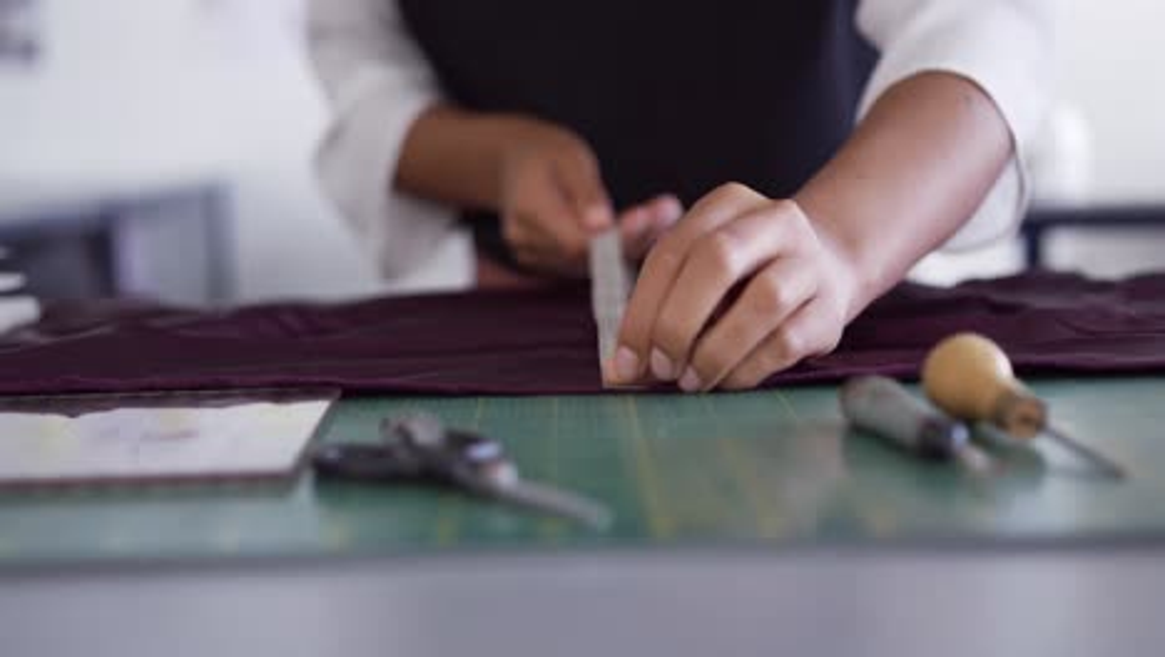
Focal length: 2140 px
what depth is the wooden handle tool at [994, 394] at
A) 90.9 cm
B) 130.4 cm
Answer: A)
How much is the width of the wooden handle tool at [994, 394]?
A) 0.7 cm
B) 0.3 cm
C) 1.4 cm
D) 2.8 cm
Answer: D)
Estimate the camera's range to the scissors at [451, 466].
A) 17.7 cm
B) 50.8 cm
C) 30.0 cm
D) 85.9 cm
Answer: D)
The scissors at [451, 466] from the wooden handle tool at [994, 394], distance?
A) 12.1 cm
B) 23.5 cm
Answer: B)
